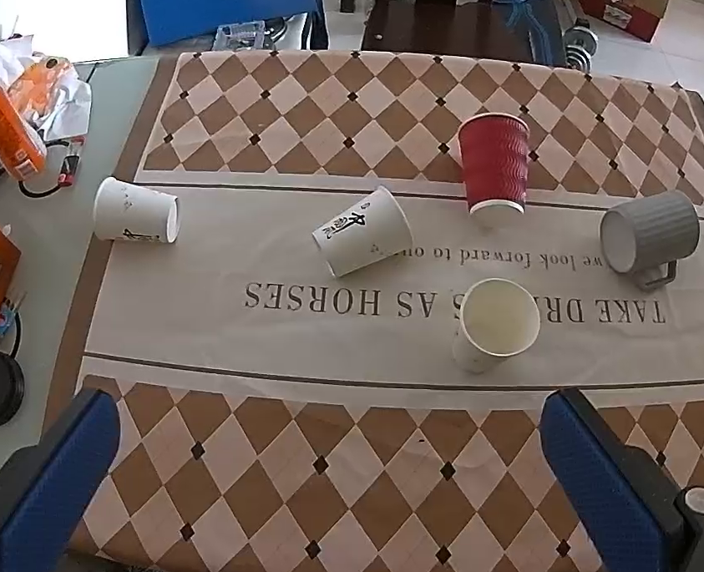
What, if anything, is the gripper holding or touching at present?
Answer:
The gripper is not holding any object.
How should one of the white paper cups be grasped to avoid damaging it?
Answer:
Gently, without crushing its sides.
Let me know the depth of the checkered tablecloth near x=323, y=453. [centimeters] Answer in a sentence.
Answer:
Its depth is about 47.7 cm.
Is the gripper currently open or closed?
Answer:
It is open.
